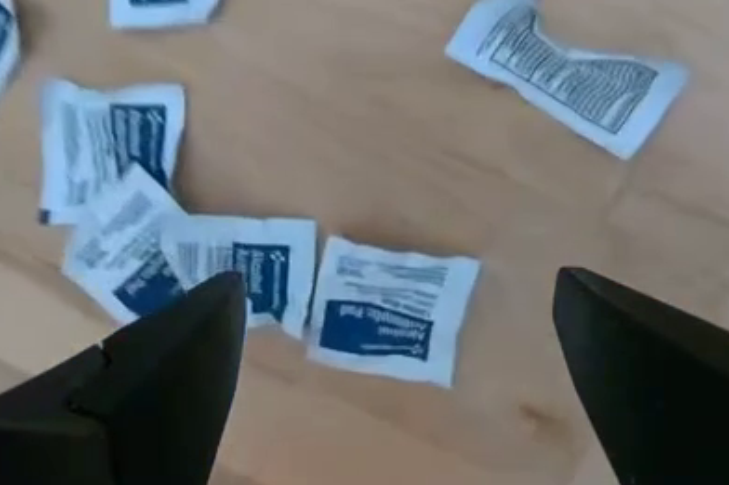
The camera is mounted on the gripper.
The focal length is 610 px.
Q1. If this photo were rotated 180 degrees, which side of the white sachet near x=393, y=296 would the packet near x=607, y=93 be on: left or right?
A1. left

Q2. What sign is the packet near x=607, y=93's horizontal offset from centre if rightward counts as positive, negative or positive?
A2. positive

